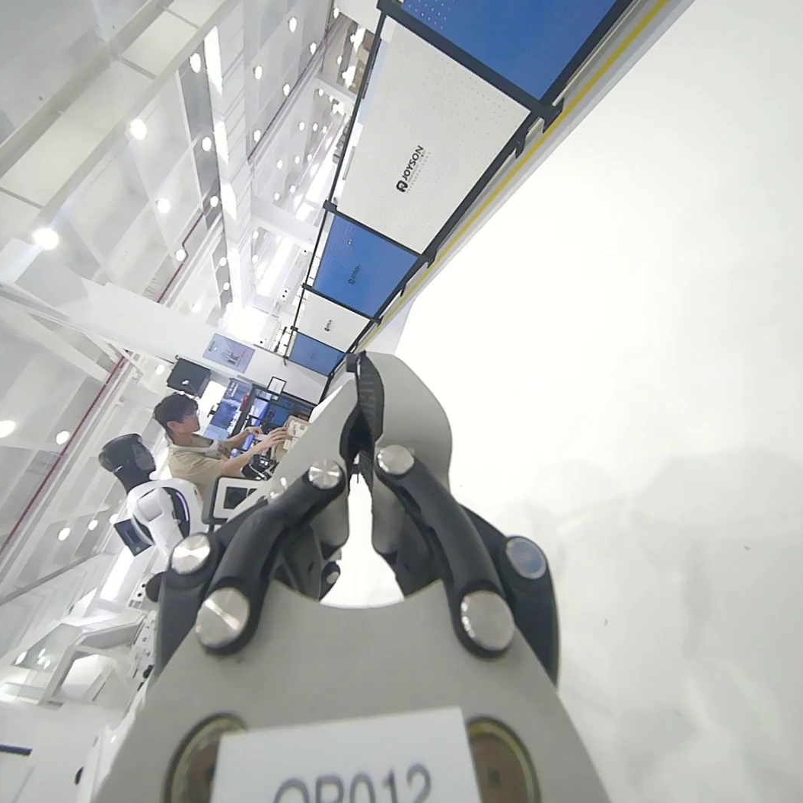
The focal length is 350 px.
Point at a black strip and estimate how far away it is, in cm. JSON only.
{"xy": [329, 205], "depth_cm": 306.3}
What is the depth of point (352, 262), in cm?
360.1
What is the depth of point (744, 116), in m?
0.187
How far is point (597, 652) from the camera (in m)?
0.149
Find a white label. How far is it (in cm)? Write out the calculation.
Pixel: (413, 757)
Opposite edges: (218, 755), (470, 755)
Size in the image = 470 − 218 = 252 px
True size ≈ 3.3 cm
Distance from the camera = focal length × true size ÷ size in the image = 350 × 3.3 ÷ 252 = 4.6 cm
